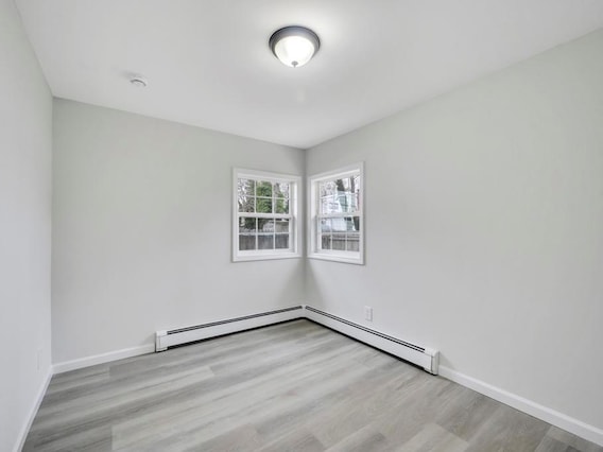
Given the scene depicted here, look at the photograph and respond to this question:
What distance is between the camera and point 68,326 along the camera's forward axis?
2.56 m

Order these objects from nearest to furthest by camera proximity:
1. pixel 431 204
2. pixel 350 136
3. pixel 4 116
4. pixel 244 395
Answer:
pixel 4 116
pixel 244 395
pixel 431 204
pixel 350 136

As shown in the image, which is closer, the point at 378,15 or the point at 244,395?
the point at 378,15

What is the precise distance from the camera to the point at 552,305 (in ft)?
6.39

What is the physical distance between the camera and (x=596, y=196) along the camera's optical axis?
178 centimetres

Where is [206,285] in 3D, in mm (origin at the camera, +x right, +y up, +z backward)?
(-1117, -704, -3334)

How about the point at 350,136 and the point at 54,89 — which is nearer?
the point at 54,89

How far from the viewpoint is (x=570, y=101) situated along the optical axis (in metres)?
1.87

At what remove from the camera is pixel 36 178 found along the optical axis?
6.57ft

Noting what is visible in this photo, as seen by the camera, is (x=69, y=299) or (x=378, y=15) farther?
(x=69, y=299)

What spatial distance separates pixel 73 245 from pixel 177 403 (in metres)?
1.70

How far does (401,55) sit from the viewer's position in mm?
2008

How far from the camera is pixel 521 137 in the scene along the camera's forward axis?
6.85 feet

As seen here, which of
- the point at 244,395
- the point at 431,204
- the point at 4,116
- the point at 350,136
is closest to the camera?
the point at 4,116

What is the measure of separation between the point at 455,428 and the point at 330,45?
2.64 meters

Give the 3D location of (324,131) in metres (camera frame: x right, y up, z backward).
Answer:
(0.27, 1.15, -3.47)

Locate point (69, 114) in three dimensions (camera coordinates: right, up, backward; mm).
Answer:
(-2121, 1023, -2576)

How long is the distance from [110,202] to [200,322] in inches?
62.8

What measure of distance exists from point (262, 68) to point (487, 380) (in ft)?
9.71

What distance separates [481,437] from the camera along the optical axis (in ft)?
5.91

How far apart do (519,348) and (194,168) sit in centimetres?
341

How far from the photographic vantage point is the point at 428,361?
2569 mm

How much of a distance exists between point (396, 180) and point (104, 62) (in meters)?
2.68
